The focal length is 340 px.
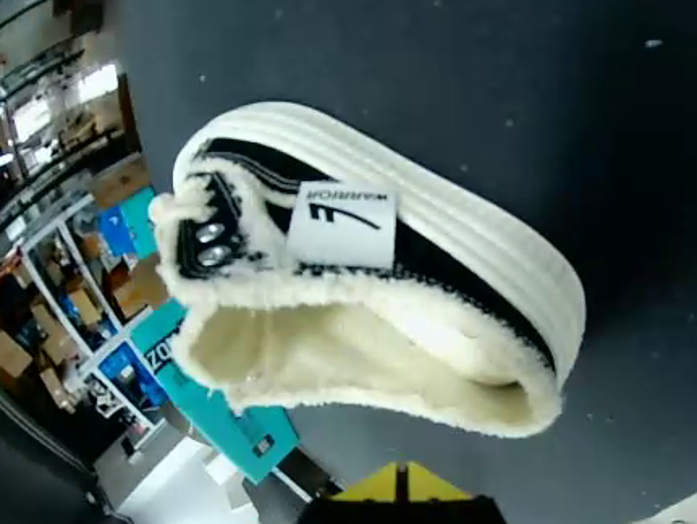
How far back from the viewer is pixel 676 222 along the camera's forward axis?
7.0 cm

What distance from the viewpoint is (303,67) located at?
0.503 ft

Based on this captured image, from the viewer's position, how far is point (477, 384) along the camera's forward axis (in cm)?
12.4

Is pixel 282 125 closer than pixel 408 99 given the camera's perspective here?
No

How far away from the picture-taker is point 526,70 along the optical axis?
88 mm

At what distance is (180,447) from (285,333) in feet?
14.984

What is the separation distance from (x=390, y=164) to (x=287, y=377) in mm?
105

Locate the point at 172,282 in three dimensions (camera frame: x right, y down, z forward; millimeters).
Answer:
(-55, 4, 96)

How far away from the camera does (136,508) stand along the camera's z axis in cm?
291.5

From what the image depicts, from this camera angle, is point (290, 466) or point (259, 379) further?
point (290, 466)

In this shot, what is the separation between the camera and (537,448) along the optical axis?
16.4cm

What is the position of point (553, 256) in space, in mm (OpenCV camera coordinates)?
(69, -5, 101)

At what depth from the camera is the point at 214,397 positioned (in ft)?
1.419

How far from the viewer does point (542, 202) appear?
107mm

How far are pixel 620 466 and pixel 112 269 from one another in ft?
10.872

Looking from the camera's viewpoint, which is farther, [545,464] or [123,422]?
[123,422]

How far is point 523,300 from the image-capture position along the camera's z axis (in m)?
0.094

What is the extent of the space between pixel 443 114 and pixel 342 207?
0.179ft

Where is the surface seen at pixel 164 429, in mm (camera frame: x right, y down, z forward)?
(-2562, 2030, 3647)

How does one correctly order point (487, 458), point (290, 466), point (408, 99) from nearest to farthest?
1. point (408, 99)
2. point (487, 458)
3. point (290, 466)

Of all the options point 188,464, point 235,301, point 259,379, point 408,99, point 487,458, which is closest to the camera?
point 235,301

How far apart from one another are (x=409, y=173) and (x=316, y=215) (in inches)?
1.64

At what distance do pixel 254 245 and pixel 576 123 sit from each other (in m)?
0.112
